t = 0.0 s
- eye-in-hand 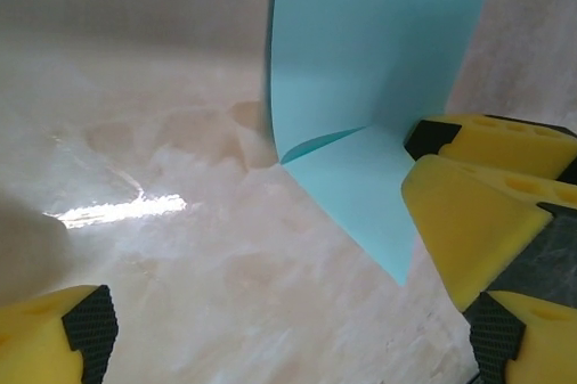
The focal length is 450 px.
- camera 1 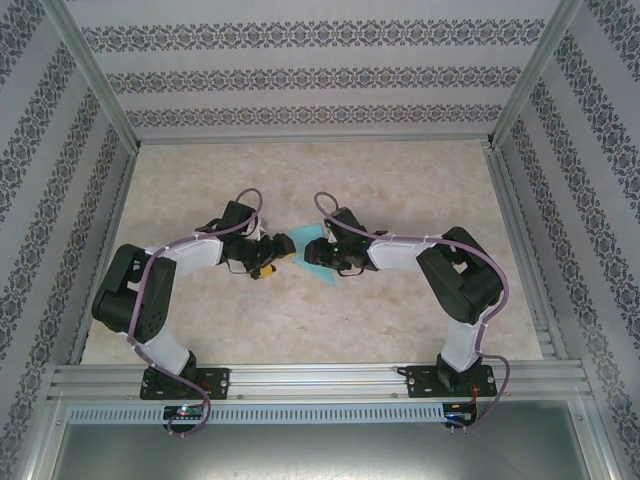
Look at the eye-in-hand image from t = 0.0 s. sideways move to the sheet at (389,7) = Right by 1.2 inches.
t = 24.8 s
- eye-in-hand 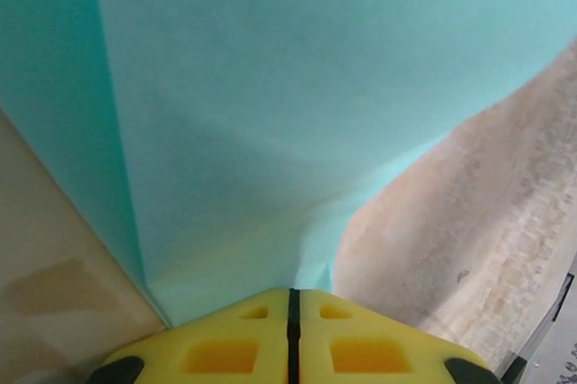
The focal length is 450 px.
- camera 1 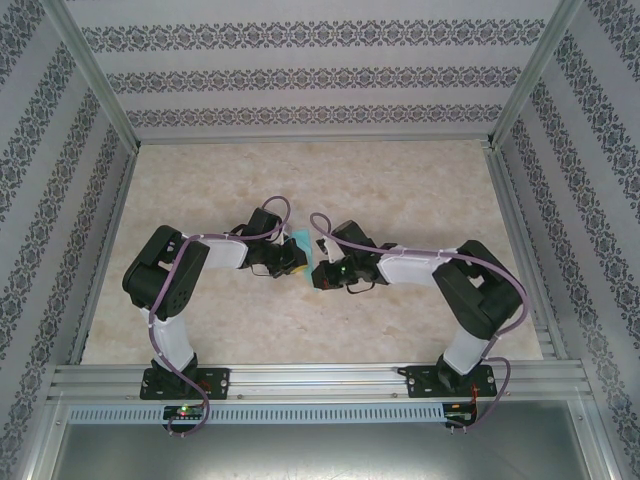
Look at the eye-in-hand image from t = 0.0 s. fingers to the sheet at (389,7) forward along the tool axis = 3.0 inches.
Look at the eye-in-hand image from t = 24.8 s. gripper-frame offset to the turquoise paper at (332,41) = Right by 0.3 inches, then up by 2.1 inches, then forward by 0.4 inches.
